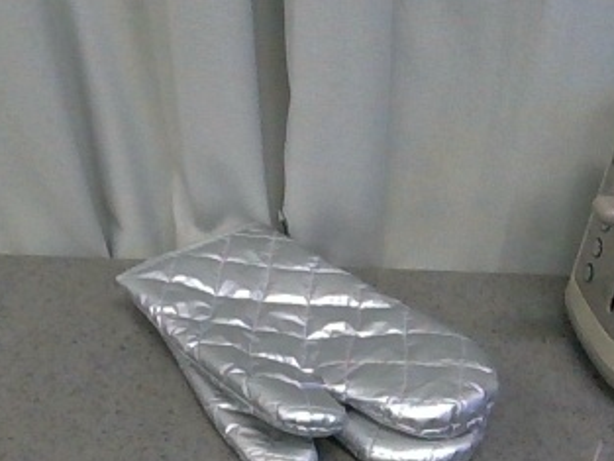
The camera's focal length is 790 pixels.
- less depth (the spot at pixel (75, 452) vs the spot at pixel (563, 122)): the spot at pixel (75, 452)
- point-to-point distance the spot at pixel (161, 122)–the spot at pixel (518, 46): 28.1cm
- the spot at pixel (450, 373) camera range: 49.5cm
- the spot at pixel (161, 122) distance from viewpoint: 64.5cm
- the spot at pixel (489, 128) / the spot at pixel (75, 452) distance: 40.0cm
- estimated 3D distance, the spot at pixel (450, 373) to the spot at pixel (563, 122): 24.2cm
